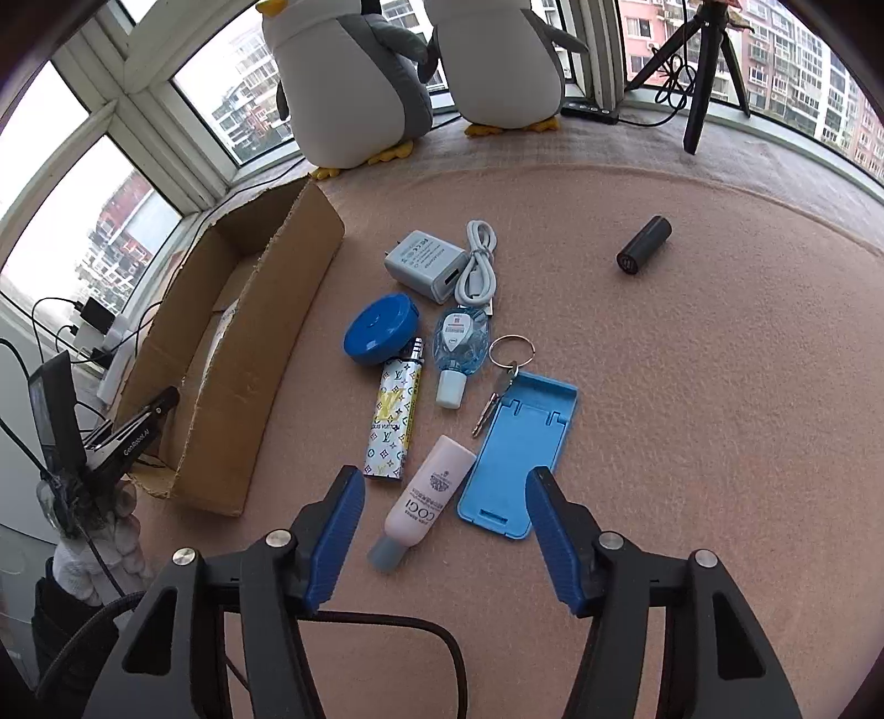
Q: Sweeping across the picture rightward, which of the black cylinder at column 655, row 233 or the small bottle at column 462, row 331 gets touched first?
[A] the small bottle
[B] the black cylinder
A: A
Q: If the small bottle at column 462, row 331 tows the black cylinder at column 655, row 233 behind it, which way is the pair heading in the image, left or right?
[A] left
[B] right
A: A
